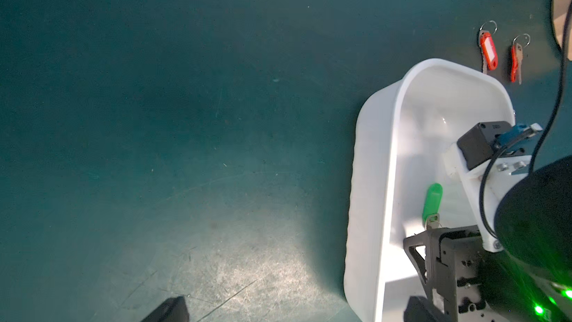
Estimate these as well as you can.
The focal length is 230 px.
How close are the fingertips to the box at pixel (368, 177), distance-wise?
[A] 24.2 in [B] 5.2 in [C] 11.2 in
[B] 5.2 in
